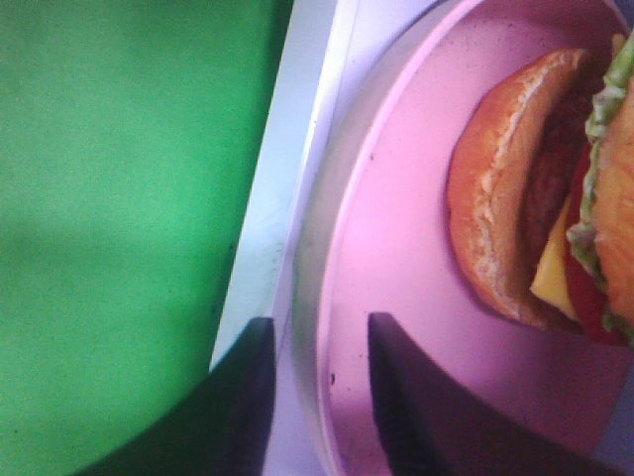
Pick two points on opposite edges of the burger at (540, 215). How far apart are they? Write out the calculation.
True size ≈ 9.9 cm
Endpoints: (540, 58), (540, 327)
Apparent size = 327 − 58 = 269 px
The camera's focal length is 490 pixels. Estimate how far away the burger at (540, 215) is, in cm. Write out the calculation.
Depth = focal length × true size ÷ apparent size = 490 × 9.9 ÷ 269 = 18.0 cm
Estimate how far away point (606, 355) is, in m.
0.231
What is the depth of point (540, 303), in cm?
18.5
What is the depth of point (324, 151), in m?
0.149
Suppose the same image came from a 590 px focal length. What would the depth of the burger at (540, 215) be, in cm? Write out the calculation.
Depth = focal length × true size ÷ apparent size = 590 × 9.9 ÷ 269 = 21.7 cm
